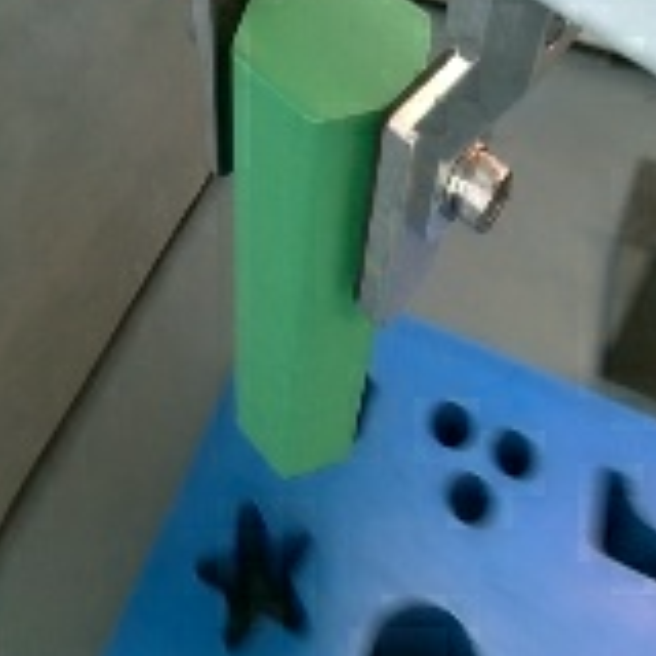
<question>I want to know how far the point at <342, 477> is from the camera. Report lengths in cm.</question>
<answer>26.2cm from the camera.</answer>
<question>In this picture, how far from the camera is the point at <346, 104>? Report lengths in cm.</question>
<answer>Close to 11.7cm.</answer>
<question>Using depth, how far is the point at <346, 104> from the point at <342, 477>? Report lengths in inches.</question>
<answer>Best guess: 6.4in.</answer>
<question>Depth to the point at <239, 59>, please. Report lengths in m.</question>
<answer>About 0.122m.</answer>
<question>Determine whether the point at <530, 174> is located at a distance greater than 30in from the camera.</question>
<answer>No</answer>
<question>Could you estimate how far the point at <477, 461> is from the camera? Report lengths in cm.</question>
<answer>26.9cm.</answer>
